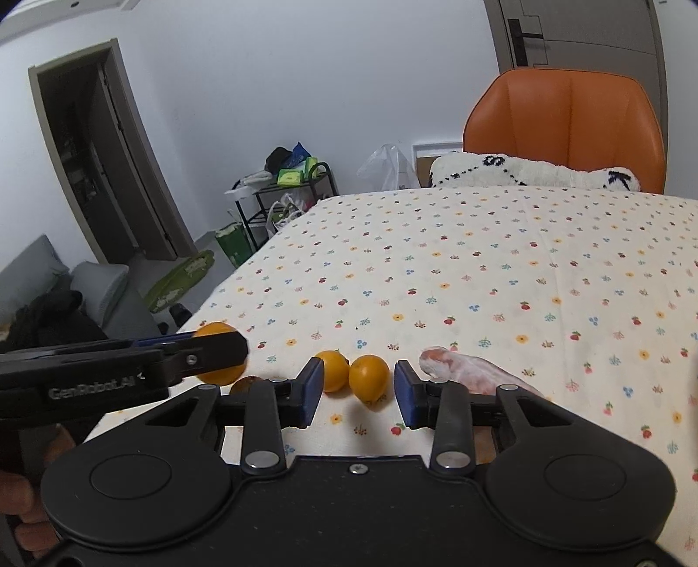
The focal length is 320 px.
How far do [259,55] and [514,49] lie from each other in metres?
1.373

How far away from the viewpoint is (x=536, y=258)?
0.249 metres

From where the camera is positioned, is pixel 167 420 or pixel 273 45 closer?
pixel 167 420

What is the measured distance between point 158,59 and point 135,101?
0.378m

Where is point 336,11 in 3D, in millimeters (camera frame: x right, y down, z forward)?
(-115, -1400, 1199)

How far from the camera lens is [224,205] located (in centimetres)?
231.8

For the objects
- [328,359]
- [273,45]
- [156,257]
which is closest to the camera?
[328,359]

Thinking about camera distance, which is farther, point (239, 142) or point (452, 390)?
point (239, 142)

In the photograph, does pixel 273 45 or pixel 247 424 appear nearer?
pixel 247 424

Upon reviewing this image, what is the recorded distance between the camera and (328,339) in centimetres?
23.6

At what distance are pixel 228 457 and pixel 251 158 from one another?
7.022 ft

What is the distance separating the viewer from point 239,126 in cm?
183.2

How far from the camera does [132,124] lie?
6.023ft

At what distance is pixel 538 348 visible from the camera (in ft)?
0.585

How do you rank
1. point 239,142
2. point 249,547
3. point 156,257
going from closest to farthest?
1. point 249,547
2. point 239,142
3. point 156,257

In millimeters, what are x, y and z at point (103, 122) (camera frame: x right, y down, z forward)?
(-2202, -1431, 1875)

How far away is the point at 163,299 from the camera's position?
6.705ft

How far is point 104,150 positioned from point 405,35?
8.835 feet

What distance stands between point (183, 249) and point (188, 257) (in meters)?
0.090

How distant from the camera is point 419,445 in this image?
15.2 cm

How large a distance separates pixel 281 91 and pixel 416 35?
831 mm

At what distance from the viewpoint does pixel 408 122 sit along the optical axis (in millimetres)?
1490

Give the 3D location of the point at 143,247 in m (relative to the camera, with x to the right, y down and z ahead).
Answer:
(-2.185, -0.410, 2.769)
